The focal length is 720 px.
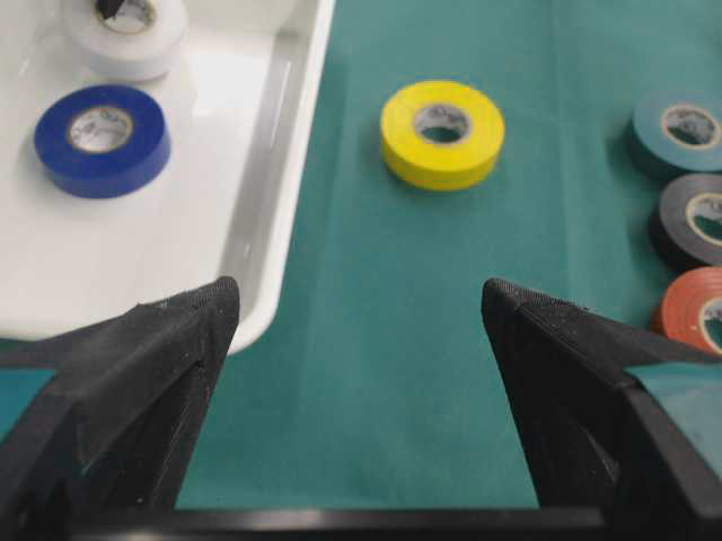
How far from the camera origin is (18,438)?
9.1cm

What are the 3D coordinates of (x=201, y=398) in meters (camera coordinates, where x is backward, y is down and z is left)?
(-0.144, 0.027, 0.030)

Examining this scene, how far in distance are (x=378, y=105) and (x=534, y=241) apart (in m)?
0.139

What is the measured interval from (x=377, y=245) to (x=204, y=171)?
11.5 cm

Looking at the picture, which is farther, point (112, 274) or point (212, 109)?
point (212, 109)

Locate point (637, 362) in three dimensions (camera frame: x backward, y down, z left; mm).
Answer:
(-102, 14, -41)

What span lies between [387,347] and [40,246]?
0.202 m

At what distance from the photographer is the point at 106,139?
437 mm

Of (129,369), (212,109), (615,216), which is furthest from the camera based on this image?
(212,109)

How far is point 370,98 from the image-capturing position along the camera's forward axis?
47.5cm

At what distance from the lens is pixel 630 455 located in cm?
8.9

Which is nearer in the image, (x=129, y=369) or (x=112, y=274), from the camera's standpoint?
(x=129, y=369)

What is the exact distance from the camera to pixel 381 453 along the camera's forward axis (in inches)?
13.59

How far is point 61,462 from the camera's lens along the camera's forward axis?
9.2cm

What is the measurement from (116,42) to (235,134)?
101 mm

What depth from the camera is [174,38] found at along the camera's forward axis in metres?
0.472

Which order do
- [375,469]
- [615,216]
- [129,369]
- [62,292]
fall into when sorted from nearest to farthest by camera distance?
[129,369] < [375,469] < [62,292] < [615,216]

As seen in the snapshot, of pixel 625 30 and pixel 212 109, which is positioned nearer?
pixel 212 109

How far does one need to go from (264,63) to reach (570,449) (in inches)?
16.13

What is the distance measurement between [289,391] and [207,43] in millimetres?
265

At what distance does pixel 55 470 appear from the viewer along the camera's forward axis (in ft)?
0.298

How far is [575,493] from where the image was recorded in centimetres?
12.1

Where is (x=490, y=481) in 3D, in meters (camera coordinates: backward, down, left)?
(-0.339, 0.103, -0.067)
